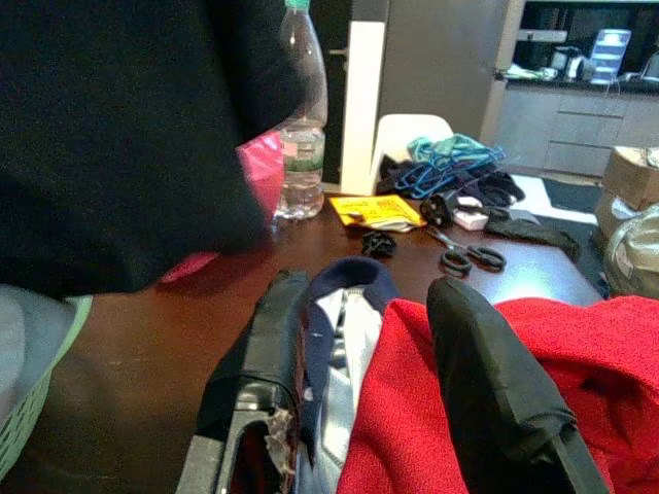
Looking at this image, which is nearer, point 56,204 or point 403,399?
point 56,204

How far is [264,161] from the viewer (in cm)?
45.1

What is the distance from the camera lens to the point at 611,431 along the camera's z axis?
0.634ft

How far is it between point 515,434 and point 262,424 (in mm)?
37

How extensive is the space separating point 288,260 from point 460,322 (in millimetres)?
399

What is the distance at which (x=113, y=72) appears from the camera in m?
0.099

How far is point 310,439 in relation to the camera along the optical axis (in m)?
0.219

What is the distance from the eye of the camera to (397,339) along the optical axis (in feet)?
0.867

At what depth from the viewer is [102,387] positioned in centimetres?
28.8

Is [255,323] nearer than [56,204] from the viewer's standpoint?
Yes

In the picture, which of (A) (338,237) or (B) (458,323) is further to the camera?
(A) (338,237)

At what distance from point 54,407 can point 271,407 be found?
278mm

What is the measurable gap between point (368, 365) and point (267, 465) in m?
0.210

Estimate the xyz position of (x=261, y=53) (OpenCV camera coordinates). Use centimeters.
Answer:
(-2.0, -5.6, 12.7)

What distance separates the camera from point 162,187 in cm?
11.2

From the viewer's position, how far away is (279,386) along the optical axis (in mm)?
67

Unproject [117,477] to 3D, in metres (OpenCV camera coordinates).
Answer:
(-0.114, 0.129, 0.229)

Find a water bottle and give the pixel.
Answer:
[302,133]
